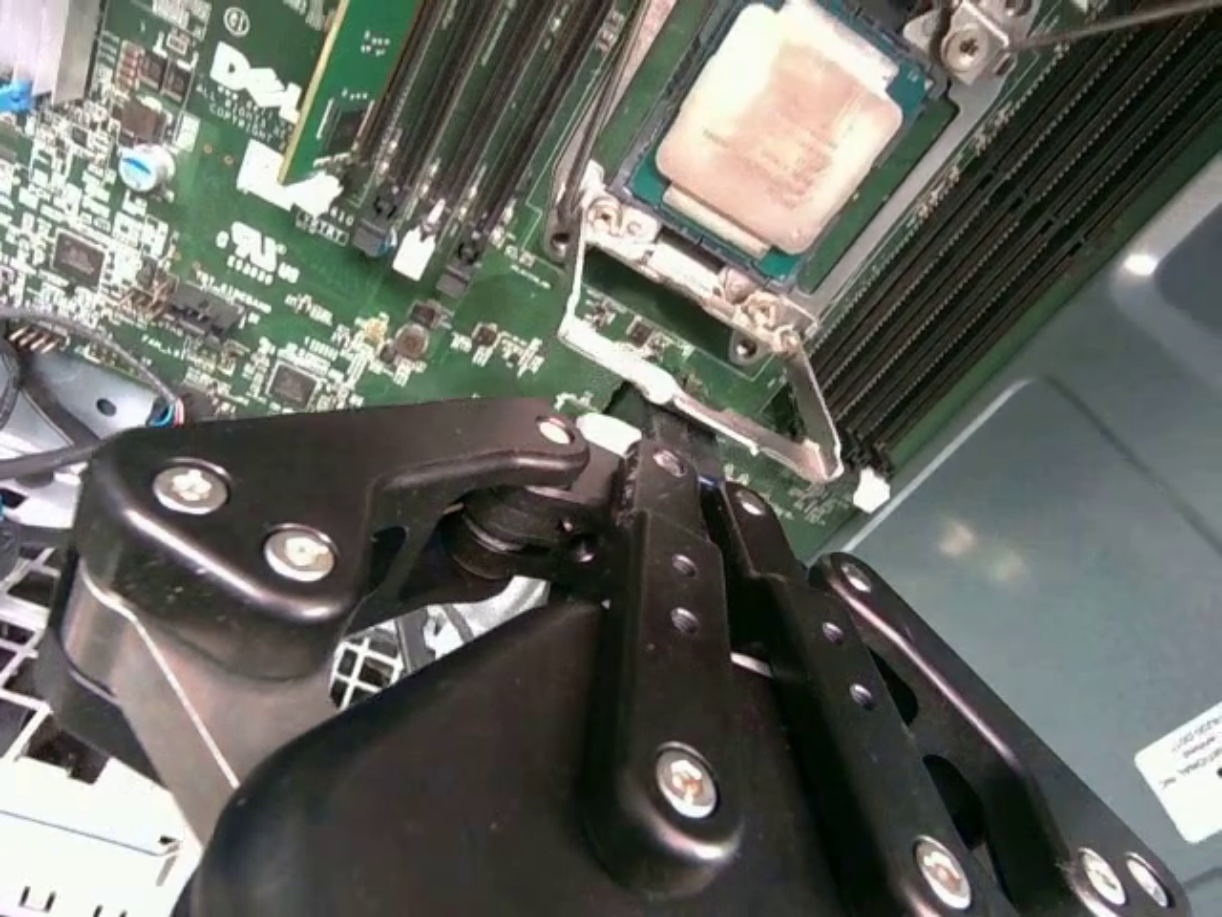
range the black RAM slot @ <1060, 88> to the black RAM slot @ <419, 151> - 14.3 cm
